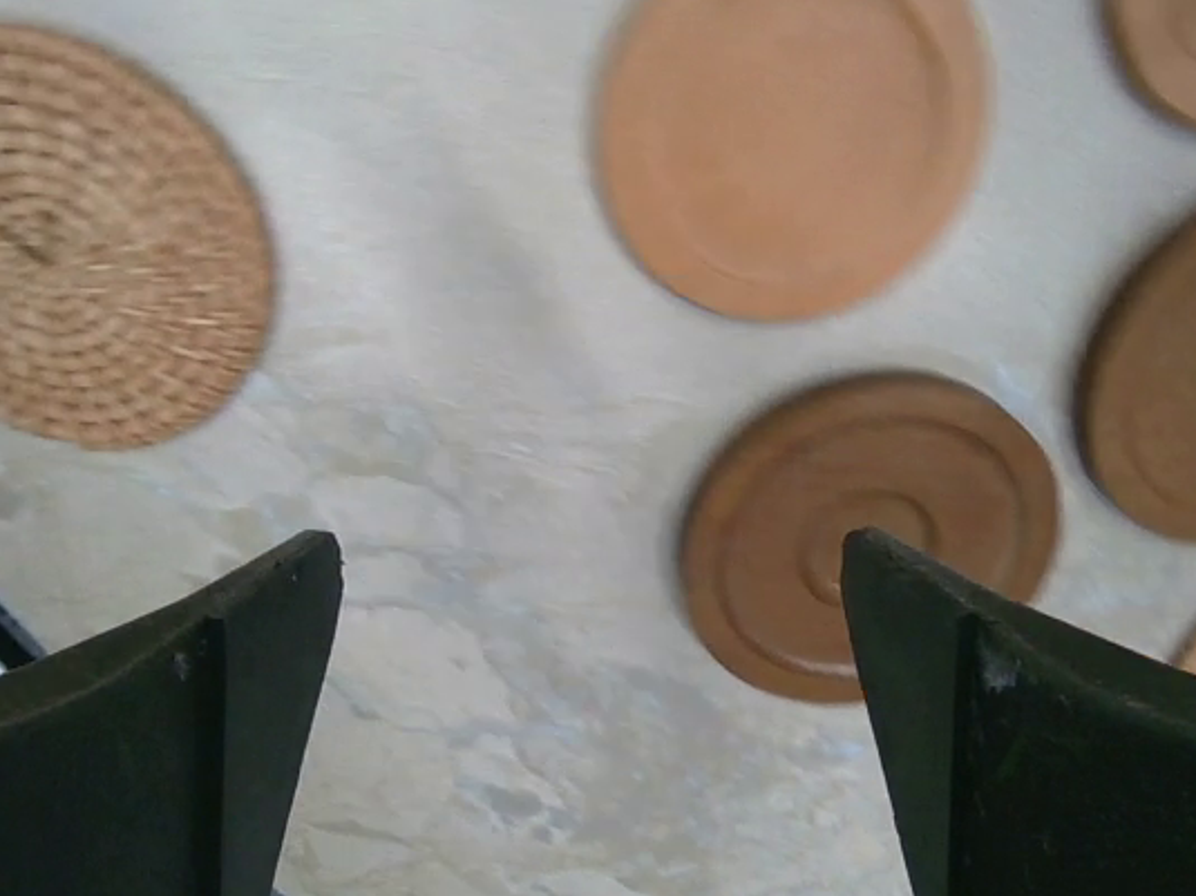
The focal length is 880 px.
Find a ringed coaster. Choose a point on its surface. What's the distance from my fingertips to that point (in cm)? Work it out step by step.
Where the fingertips would meet: at (589, 545), depth ≈ 15.0 cm
Ringed coaster: at (72, 255), depth ≈ 20.2 cm
Forward = object depth - fingertip depth = 20.2 - 15.0 = 5.2 cm
Right of the fingertips ≈ -12.1 cm
Down from the fingertips ≈ -6.1 cm
Straight-line distance = sqrt(forward^2 + right^2 + down^2) = sqrt(5.2^2 + (-12.1)^2 + (-6.1)^2) = 14.5 cm
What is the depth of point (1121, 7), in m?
0.192
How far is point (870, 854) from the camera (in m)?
0.327
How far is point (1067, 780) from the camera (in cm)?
8.0
